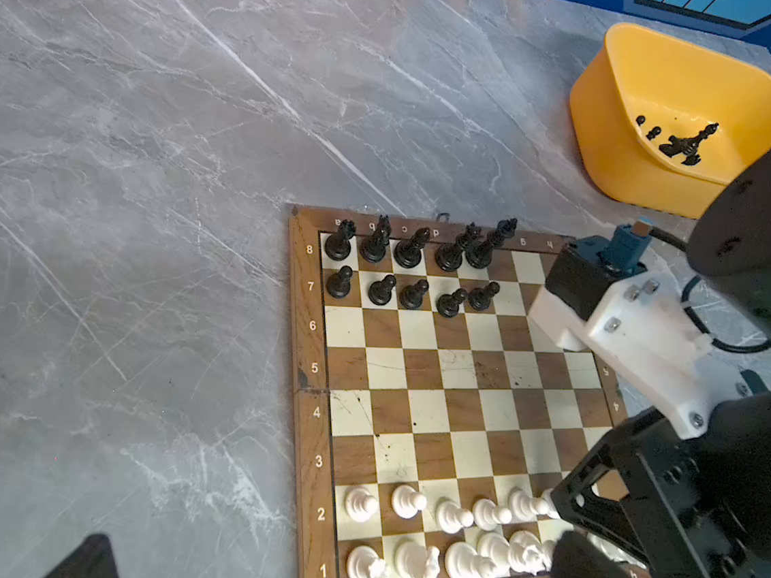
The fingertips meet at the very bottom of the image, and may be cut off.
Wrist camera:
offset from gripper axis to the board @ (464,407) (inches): right: 3.4, down: 4.1
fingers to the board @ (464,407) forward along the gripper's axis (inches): 6.8
